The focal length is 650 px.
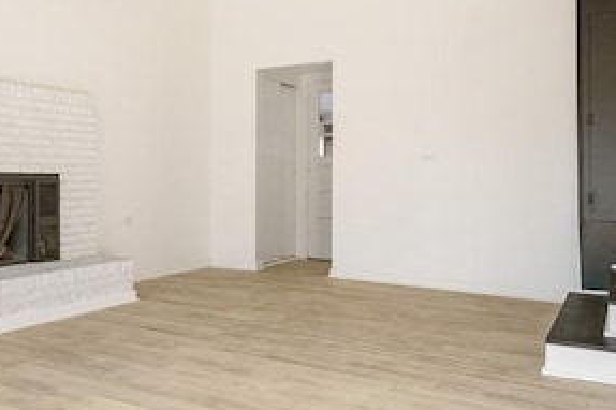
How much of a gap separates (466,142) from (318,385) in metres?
3.66

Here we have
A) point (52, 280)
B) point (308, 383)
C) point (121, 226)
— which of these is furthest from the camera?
point (121, 226)

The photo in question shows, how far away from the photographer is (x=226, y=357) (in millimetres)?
3659

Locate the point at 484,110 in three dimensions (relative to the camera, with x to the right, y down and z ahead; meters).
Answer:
(1.51, -0.84, 6.24)

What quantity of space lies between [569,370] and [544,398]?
0.41 metres

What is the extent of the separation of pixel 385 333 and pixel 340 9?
3.70 m

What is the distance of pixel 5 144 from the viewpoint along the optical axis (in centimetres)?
463

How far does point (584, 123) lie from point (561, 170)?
0.86 meters

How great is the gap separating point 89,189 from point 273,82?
2.89 meters

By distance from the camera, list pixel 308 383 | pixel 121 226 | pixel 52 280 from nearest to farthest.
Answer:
pixel 308 383 → pixel 52 280 → pixel 121 226

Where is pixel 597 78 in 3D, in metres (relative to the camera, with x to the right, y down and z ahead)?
(1.99, -0.90, 5.15)

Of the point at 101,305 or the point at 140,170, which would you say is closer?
the point at 101,305

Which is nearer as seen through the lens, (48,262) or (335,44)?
(48,262)

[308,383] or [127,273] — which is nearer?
[308,383]

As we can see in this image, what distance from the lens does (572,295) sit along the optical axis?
16.7ft

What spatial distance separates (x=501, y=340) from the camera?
438 cm

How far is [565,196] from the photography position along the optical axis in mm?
5985

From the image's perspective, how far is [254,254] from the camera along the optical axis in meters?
7.22

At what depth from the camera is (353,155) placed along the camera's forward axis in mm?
6776

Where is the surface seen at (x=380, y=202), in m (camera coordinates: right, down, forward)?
(0.67, -0.02, 6.67)

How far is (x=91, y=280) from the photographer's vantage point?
478 cm

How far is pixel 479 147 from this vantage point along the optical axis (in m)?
6.27

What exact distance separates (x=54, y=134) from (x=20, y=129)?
0.37m
